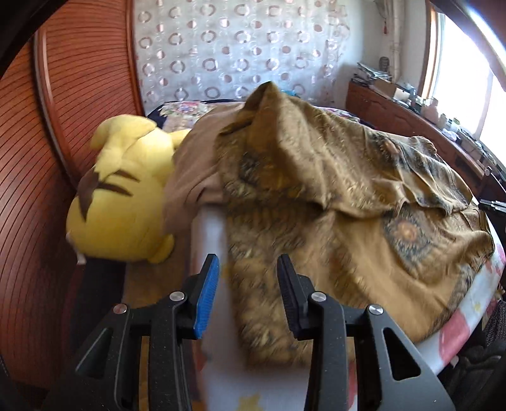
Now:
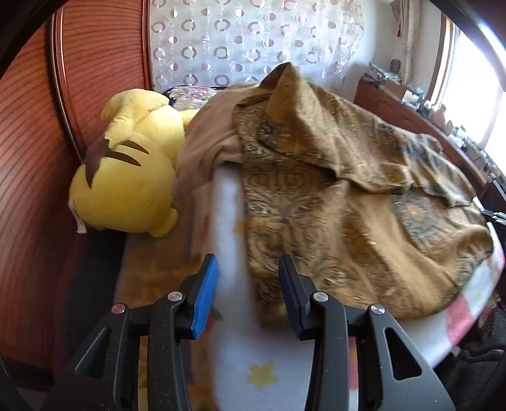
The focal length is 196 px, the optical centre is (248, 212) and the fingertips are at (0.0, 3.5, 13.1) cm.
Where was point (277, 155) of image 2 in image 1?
[259, 193]
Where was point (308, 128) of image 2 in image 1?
[291, 159]
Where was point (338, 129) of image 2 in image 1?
[327, 148]
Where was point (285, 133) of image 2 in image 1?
[268, 164]
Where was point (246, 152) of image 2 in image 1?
[227, 192]
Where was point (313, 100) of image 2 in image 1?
[298, 120]
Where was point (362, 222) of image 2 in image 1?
[349, 255]
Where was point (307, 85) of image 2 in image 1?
[291, 105]
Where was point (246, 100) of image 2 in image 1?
[229, 127]
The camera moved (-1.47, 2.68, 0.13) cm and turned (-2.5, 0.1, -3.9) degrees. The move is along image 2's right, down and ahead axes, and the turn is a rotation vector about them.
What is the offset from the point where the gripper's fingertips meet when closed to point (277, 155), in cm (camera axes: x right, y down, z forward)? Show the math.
In image 1: (259, 193)
Lens distortion: too large to triangulate
Estimated depth ~ 17.4 cm
Right of the camera ~ 2.7 cm
Down from the camera ~ -5.3 cm
From the fingertips = (right, down, depth) - fingertips = (2.7, -5.3, 17.4) - (0.0, 3.5, 13.1) = (2.7, -8.8, 4.3) cm
If I closed now, would that point be between the fingertips? no
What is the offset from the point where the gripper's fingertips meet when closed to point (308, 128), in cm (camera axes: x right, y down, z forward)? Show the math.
In image 1: (291, 159)
Lens distortion: too large to triangulate
Estimated depth ~ 17.3 cm
Right of the camera ~ 5.9 cm
Down from the camera ~ -8.2 cm
From the fingertips = (right, down, depth) - fingertips = (5.9, -8.2, 17.3) - (0.0, 3.5, 13.1) = (5.9, -11.7, 4.2) cm
If I closed now, would that point be between the fingertips? no
